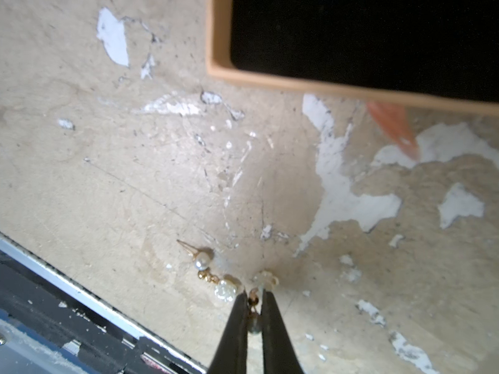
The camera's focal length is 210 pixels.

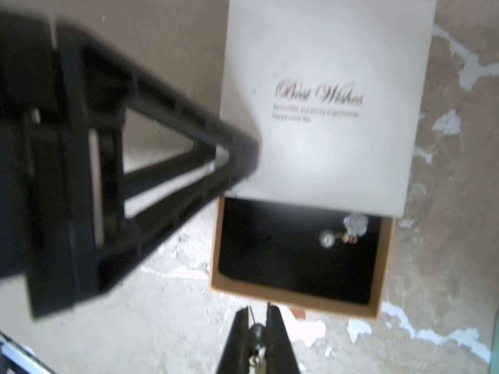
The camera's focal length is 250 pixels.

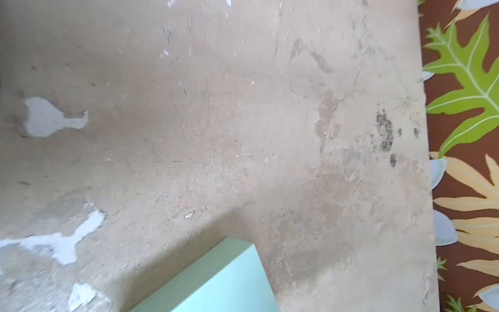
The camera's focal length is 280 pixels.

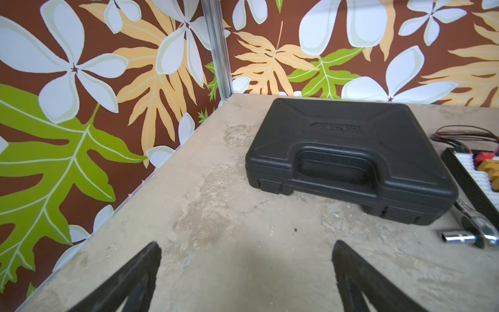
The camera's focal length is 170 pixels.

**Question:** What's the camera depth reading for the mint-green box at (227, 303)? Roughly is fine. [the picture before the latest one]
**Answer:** Roughly 0.18 m.

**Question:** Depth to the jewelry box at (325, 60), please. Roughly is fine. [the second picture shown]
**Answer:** About 0.11 m from the camera.

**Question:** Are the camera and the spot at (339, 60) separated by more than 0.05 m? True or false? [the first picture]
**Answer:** True.

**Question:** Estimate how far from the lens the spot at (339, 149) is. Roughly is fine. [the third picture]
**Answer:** Looks like 0.33 m.

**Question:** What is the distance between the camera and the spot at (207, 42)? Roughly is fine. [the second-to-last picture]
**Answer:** Its depth is about 0.23 m.

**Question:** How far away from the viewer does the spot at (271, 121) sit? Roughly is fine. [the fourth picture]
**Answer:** About 0.29 m.

